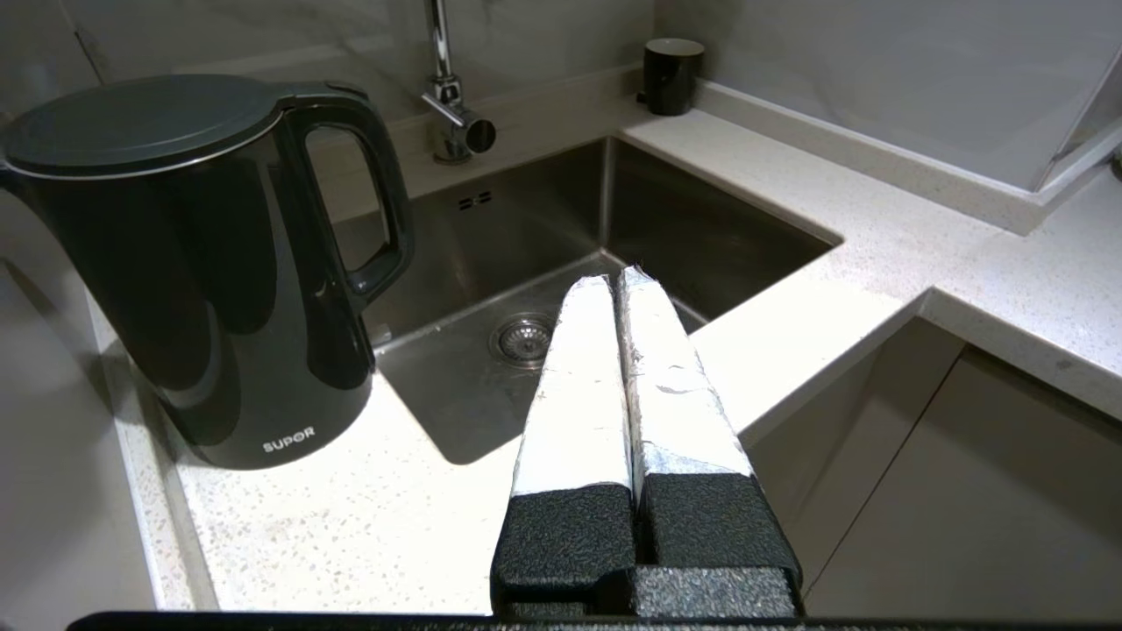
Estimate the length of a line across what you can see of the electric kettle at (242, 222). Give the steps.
Physical size ≈ 24.2 cm
Endpoints: (138, 80), (367, 392)
Size in pixels = √((367 - 138)² + (392 - 80)²) = 387 px
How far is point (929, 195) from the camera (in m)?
0.679
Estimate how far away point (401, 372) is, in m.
0.729
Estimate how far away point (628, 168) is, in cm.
80.7
